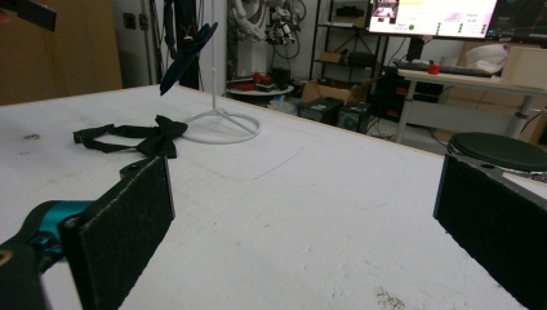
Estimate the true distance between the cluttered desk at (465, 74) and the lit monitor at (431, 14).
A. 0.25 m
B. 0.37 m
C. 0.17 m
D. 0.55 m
B
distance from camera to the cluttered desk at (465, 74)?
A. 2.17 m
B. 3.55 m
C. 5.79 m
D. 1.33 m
D
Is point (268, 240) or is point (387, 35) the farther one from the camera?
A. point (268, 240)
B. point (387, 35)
B
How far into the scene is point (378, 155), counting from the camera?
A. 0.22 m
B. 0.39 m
B
